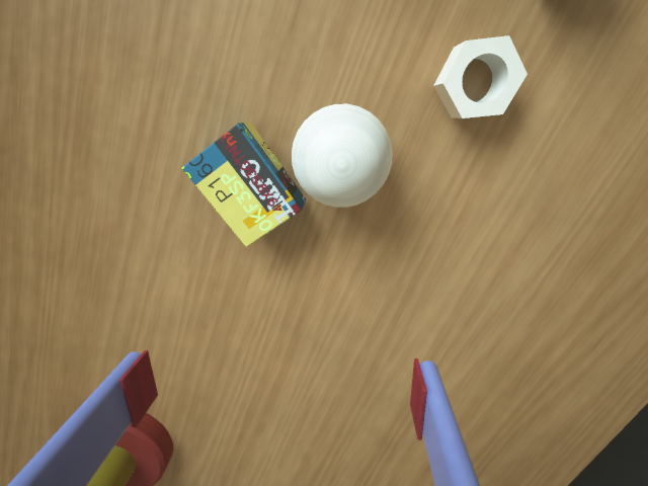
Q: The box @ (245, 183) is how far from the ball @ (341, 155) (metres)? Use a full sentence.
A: In the real scene, the ball @ (341, 155) and the box @ (245, 183) are separated by 0.065 m, point to point.
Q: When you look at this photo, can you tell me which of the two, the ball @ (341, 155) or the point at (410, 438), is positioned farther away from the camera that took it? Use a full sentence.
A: Given the ball @ (341, 155) and the point at (410, 438), the farther one from the lens is the point at (410, 438).
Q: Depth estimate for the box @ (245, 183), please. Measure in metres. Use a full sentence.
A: Along the camera's viewing axis, the box @ (245, 183) is 0.201 m out.
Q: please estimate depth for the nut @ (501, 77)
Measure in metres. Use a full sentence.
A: The z-distance from the camera to the nut @ (501, 77) is 0.192 m.
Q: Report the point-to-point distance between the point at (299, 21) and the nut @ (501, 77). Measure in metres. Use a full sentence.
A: Taking depth into account, the point at (299, 21) and the nut @ (501, 77) are 0.119 m apart.
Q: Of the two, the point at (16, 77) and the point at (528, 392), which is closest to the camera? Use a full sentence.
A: When the point at (16, 77) and the point at (528, 392) are compared by distance to the camera, the closer is the point at (16, 77).
